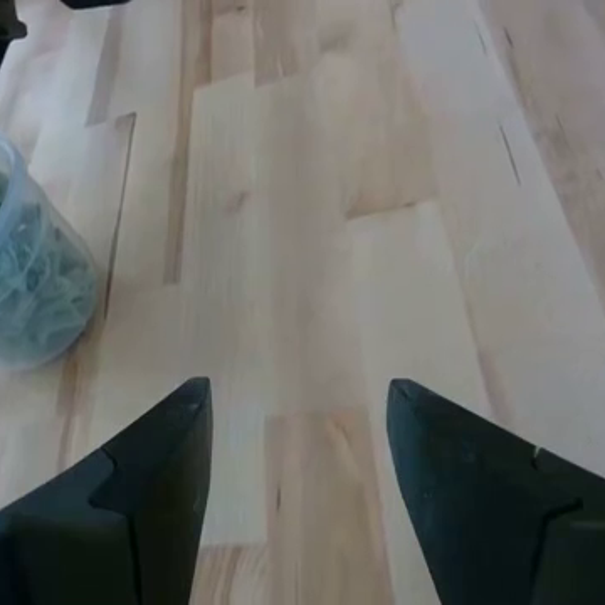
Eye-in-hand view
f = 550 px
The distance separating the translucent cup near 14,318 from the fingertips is 183mm.
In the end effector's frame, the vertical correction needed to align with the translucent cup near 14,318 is 34mm down.
